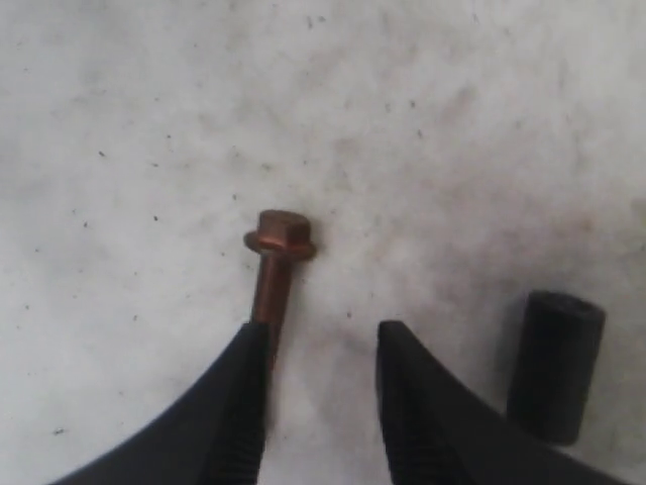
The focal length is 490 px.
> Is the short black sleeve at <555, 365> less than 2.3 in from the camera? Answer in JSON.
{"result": false}
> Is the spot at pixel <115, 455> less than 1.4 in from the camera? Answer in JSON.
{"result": false}
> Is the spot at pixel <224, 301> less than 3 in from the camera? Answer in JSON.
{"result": false}
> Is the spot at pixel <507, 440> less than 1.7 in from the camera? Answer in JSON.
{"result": false}
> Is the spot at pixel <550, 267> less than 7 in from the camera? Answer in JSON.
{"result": true}
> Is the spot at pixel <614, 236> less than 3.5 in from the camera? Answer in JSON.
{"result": false}
